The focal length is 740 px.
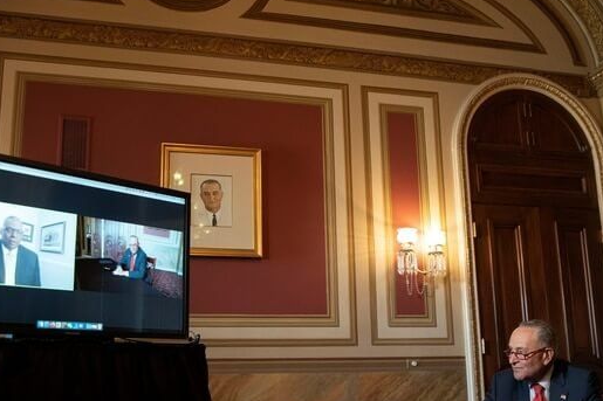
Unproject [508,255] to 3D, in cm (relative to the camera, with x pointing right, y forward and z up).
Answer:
(159, 571, -42)

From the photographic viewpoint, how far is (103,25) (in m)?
5.20

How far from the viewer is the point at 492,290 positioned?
5.58 m

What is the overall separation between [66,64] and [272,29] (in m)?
1.53

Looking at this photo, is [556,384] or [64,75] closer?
[556,384]

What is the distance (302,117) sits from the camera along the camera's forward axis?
5.50 meters

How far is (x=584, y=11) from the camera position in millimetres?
6266

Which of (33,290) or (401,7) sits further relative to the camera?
(401,7)

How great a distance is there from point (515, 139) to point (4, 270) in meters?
4.42

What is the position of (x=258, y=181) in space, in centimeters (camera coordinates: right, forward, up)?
(-31, 523, 13)

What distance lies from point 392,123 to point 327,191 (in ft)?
2.57

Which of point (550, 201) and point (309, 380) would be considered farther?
point (550, 201)

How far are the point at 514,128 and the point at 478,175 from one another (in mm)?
584

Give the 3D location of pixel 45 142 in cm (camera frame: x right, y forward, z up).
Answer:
(-170, 489, 39)

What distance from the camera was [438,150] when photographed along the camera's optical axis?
226 inches

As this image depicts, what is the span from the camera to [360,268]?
5.32 m

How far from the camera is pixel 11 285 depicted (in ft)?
8.72

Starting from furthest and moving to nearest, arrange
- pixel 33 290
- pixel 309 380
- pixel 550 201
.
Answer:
pixel 550 201
pixel 309 380
pixel 33 290

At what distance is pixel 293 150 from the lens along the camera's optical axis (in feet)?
17.8

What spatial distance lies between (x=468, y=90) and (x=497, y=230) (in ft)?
3.77

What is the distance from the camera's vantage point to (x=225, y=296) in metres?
4.99

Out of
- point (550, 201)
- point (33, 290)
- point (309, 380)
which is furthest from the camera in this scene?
point (550, 201)

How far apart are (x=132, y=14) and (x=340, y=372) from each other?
2.92m
